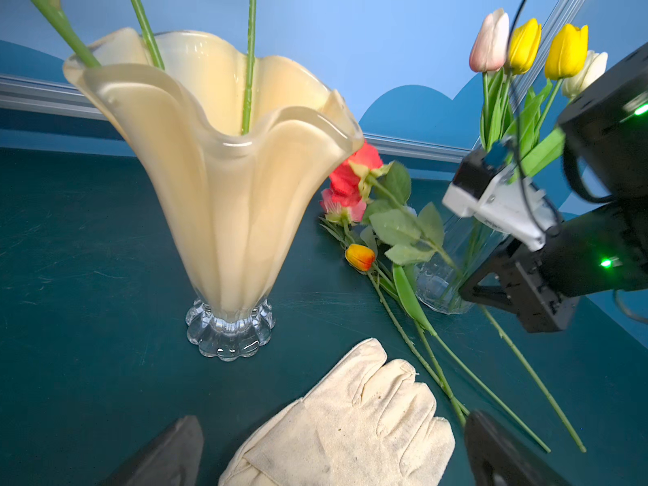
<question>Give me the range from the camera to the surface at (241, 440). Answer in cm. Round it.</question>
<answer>22 cm</answer>
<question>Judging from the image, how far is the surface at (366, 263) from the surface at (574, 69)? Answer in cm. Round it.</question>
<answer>30 cm</answer>
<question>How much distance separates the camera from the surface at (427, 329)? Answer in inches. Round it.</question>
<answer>14 in</answer>
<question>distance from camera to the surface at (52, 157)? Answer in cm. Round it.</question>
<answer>40 cm</answer>
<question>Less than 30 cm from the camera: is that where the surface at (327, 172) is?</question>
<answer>Yep</answer>
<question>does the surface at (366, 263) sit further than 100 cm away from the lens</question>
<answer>Nope</answer>
